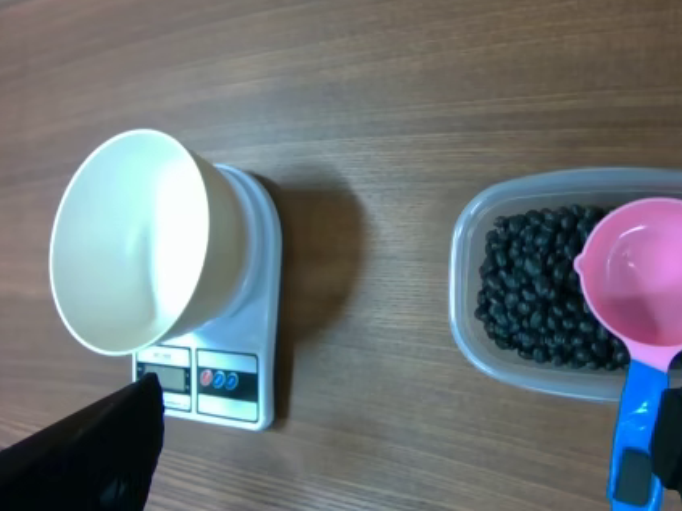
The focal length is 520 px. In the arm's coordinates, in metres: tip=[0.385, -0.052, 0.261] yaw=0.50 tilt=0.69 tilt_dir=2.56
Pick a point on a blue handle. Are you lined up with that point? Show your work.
Blue handle: pixel (627, 440)
Where the gripper would land if lowered vertically: (558, 343)
Offset right in the image ≈ 0.034 m
Offset up in the image ≈ -0.044 m
Image right, in the arm's axes = (cos(yaw), sin(yaw)) = (cos(0.50), sin(0.50)) = (0.878, 0.479)
Image up, in the arm's axes = (-sin(yaw), cos(yaw)) = (-0.479, 0.878)
Move = offset right · image right + offset up · image up = 0.034 · (0.878, 0.479) + (-0.044) · (-0.479, 0.878) = (0.051, -0.022) m
Target = tip + move = (0.385, -0.052) + (0.051, -0.022) = (0.436, -0.074) m
Length of the move = √(0.051² + (-0.022)²) = 0.056 m
Lined up (within 0.02 m)? 0.056 ≥ 0.02, so no
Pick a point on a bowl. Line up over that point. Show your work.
Bowl: pixel (603, 187)
Where the gripper would land if lowered vertically: (558, 343)
Offset right in the image ≈ 0.028 m
Offset up in the image ≈ 0.085 m
Image right, in the arm's axes = (cos(yaw), sin(yaw)) = (cos(0.50), sin(0.50)) = (0.878, 0.479)
Image up, in the arm's axes = (-sin(yaw), cos(yaw)) = (-0.479, 0.878)
Move = offset right · image right + offset up · image up = 0.028 · (0.878, 0.479) + 0.085 · (-0.479, 0.878) = (-0.016, 0.088) m
Target = tip + move = (0.385, -0.052) + (-0.016, 0.088) = (0.369, 0.036) m
Length of the move = √((-0.016)² + 0.088²) = 0.089 m
Lined up before the move (within 0.02 m)? 0.089 ≥ 0.02, so no
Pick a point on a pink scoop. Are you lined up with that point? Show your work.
Pink scoop: pixel (660, 261)
Where the gripper would land if lowered vertically: (558, 343)
Offset right in the image ≈ 0.055 m
Offset up in the image ≈ 0.044 m
Image right, in the arm's axes = (cos(yaw), sin(yaw)) = (cos(0.50), sin(0.50)) = (0.878, 0.479)
Image up, in the arm's axes = (-sin(yaw), cos(yaw)) = (-0.479, 0.878)
Move = offset right · image right + offset up · image up = 0.055 · (0.878, 0.479) + 0.044 · (-0.479, 0.878) = (0.027, 0.065) m
Target = tip + move = (0.385, -0.052) + (0.027, 0.065) = (0.412, 0.013) m
Length of the move = √(0.027² + 0.065²) = 0.070 m
Lined up (within 0.02 m)? 0.070 ≥ 0.02, so no
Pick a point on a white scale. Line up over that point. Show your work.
White scale: pixel (213, 365)
Where the gripper would land if lowered vertically: (558, 343)
Offset right in the image ≈ -0.285 m
Offset up in the image ≈ -0.030 m
Image right, in the arm's axes = (cos(yaw), sin(yaw)) = (cos(0.50), sin(0.50)) = (0.878, 0.479)
Image up, in the arm's axes = (-sin(yaw), cos(yaw)) = (-0.479, 0.878)
Move = offset right · image right + offset up · image up = -0.285 · (0.878, 0.479) + (-0.030) · (-0.479, 0.878) = (-0.236, -0.163) m
Target = tip + move = (0.385, -0.052) + (-0.236, -0.163) = (0.149, -0.215) m
Length of the move = √((-0.236)² + (-0.163)²) = 0.287 m
Lined up before the move (within 0.02 m)? 0.287 ≥ 0.02, so no
